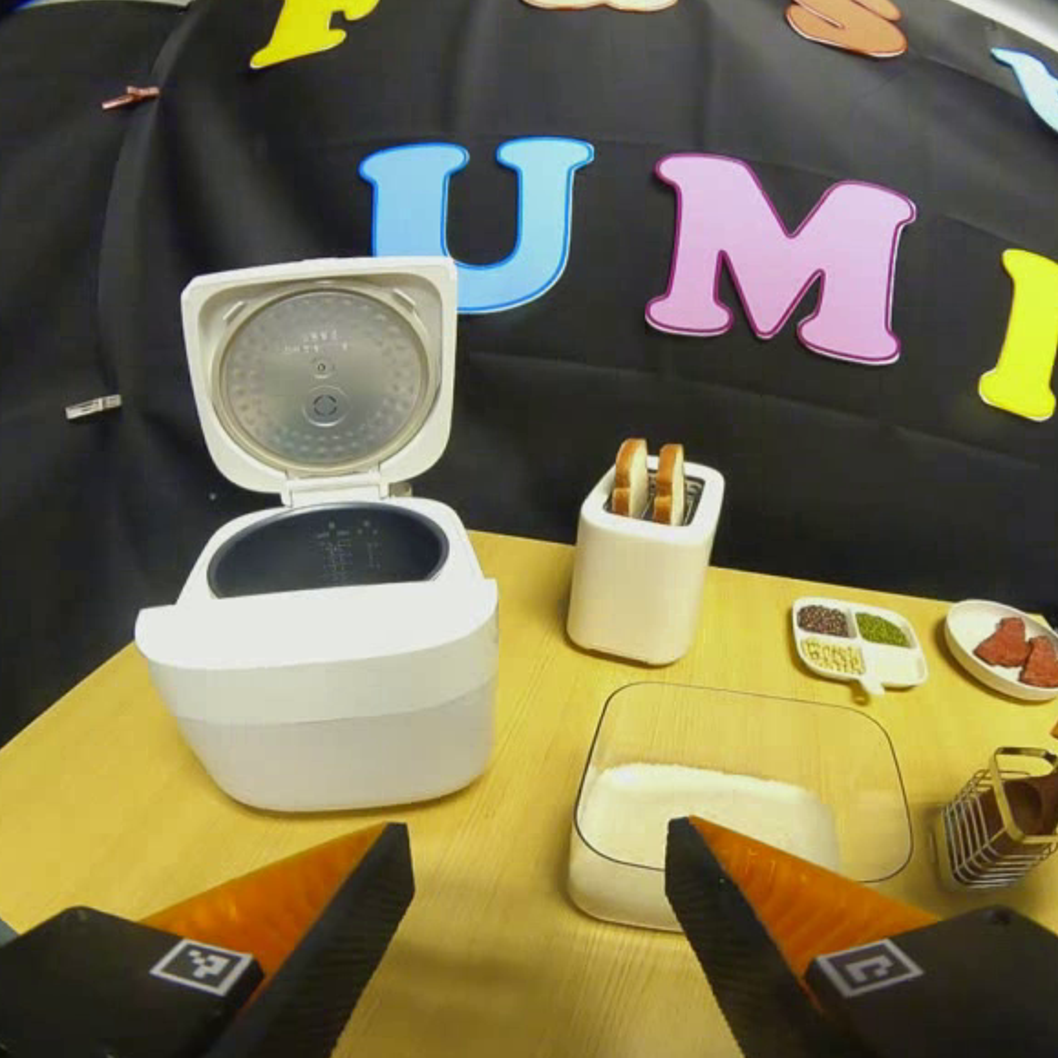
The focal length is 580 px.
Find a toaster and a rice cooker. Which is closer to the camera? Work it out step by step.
Toaster: at (642, 580), depth: about 51.6 cm
Rice cooker: at (318, 656), depth: about 28.9 cm
Depths: 28.9 < 51.6
Closer: rice cooker
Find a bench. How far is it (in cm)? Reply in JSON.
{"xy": [494, 974], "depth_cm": 27.5}
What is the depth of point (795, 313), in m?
0.633
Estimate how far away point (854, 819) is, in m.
0.372
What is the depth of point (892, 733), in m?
0.464
